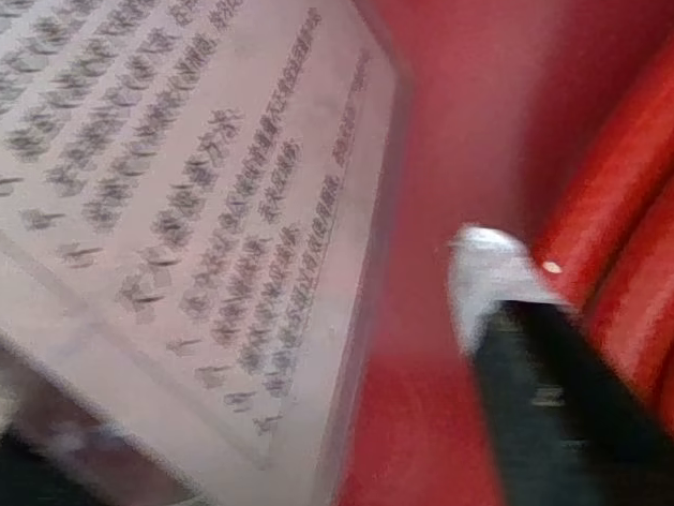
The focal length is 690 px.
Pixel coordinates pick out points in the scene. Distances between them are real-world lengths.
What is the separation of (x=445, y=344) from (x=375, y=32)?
0.490 feet

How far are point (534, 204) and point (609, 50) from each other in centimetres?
5.5

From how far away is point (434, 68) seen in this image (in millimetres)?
200

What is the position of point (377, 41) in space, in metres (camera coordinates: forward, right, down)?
(0.186, 0.010, -0.055)

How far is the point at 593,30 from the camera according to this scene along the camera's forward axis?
18.5 centimetres

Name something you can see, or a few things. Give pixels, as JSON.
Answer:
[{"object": "card", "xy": [80, 101]}]

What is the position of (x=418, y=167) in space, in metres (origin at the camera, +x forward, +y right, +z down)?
(0.227, 0.025, -0.027)

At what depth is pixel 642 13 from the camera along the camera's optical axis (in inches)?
7.04

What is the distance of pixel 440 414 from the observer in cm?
33.8

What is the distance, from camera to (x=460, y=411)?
332 millimetres

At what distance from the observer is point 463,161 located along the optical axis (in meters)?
0.221

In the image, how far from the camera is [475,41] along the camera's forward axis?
0.192 m

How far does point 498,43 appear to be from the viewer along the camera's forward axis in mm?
192
